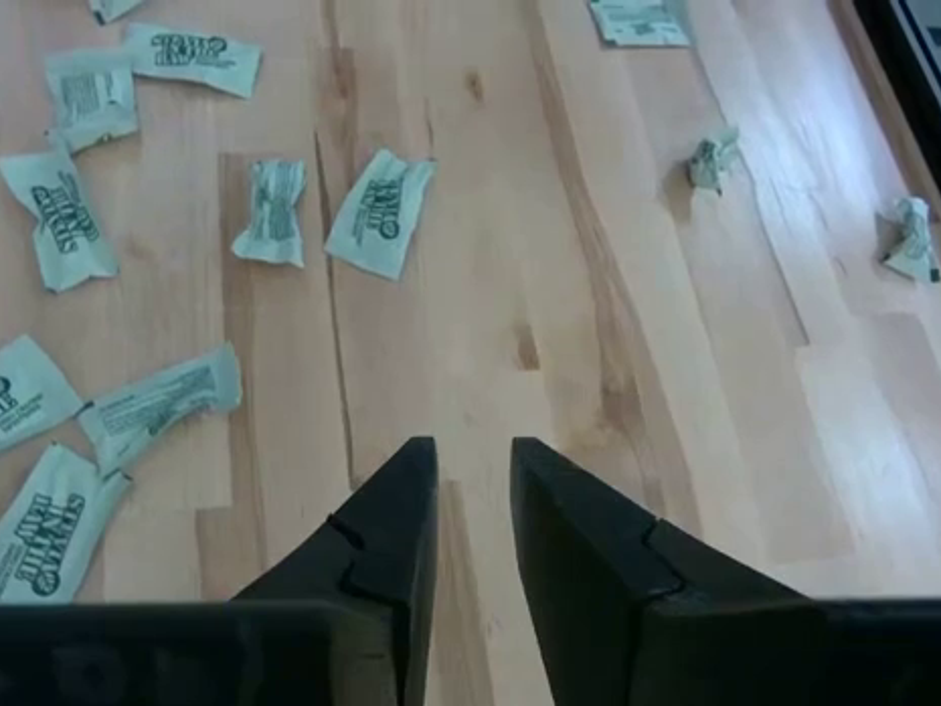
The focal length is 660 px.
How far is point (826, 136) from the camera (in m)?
0.377
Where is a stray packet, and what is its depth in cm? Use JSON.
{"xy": [21, 397], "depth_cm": 23.6}
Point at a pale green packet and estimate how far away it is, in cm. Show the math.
Position in the image: (126, 417)
Opposite edges: (92, 441), (240, 370)
Span in pixels = √((240 − 92)² + (441 − 370)²) = 164 px
True span ≈ 5.8 cm
Depth = focal length × true span / span in pixels = 660 × 5.8 / 164 = 23.3 cm
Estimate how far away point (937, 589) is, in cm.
28.8
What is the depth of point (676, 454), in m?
0.286
